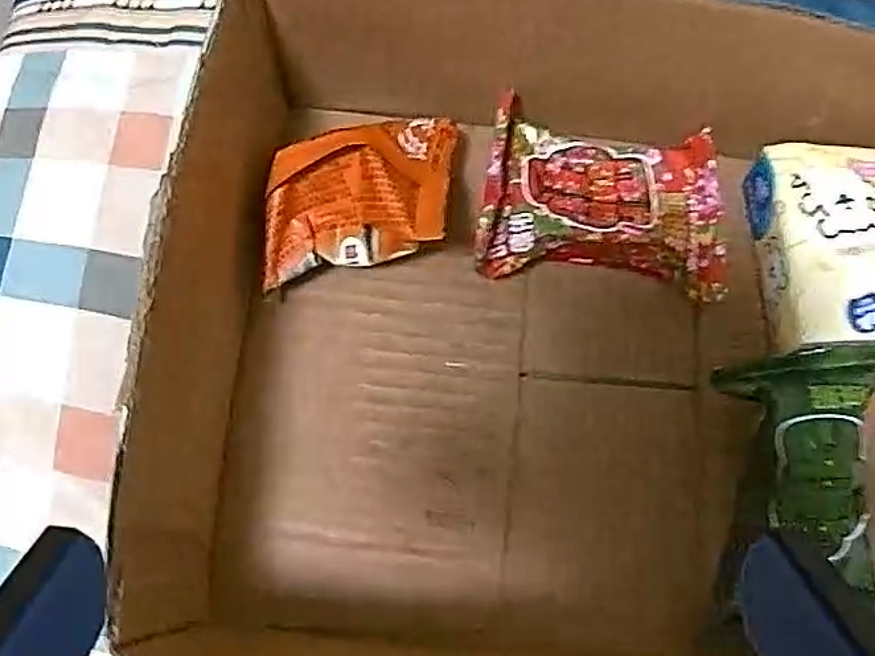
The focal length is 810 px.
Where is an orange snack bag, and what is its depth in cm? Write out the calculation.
Pixel: (361, 206)
Edge pixels: (263, 219), (453, 173)
Size in pixels = √((453 - 263)² + (219 - 173)²) = 195 px
Physical size ≈ 8.0 cm
Distance = focal length × physical size / size in pixels = 810 × 8.0 / 195 = 33.2 cm
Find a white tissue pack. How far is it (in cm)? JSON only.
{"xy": [837, 246], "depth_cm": 31.7}
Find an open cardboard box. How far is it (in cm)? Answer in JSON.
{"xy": [176, 326], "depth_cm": 26.9}
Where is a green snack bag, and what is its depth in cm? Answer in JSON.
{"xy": [817, 458], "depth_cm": 28.8}
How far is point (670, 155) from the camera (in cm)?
35.5
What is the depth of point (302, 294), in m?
0.36
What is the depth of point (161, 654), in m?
0.22
